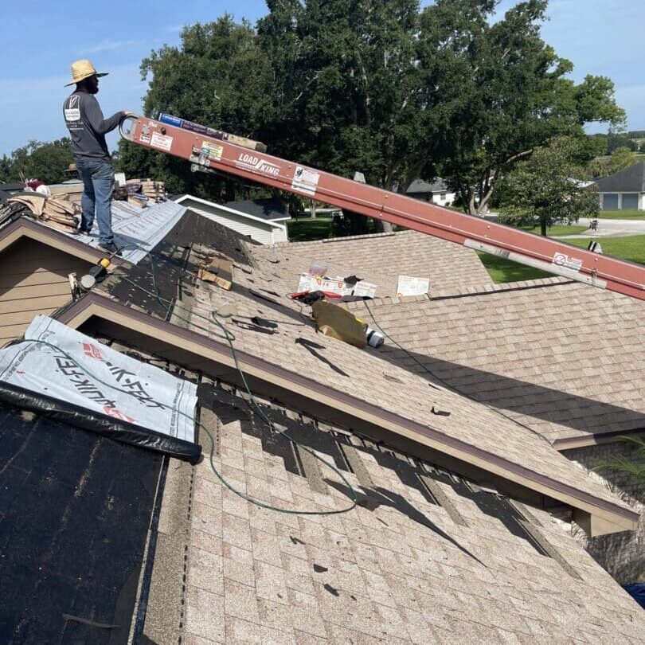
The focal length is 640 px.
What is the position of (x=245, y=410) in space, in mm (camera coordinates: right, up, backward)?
(-820, -939, -6832)

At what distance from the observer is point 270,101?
4188 centimetres

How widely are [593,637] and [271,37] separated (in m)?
42.8

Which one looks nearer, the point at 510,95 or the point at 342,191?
the point at 342,191

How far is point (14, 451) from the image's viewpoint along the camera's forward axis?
4.31m

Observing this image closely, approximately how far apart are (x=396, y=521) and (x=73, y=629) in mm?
3403

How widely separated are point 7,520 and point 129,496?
0.96m

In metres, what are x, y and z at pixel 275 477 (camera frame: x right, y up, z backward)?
(-0.43, -1.39, -5.75)

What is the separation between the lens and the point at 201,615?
367 cm

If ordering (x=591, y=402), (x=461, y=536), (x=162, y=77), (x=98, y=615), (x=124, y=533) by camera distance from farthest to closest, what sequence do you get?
(x=162, y=77) > (x=591, y=402) > (x=461, y=536) > (x=124, y=533) > (x=98, y=615)

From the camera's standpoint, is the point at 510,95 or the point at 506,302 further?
the point at 510,95

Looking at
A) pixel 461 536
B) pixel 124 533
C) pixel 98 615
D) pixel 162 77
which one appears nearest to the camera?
pixel 98 615

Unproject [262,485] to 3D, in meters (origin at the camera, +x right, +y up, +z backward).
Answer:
(-0.52, -1.41, -5.53)

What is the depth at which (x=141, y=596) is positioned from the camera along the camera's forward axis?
11.9 feet

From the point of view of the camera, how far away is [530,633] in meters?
4.98

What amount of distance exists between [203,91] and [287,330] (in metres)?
39.9

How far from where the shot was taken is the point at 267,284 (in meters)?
13.5

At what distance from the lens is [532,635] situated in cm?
496

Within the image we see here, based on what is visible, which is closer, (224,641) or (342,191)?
(224,641)

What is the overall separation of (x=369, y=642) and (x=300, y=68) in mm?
40649

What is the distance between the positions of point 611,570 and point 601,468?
5.54ft

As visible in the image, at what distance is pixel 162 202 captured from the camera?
58.5 feet

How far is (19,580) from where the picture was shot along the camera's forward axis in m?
3.25
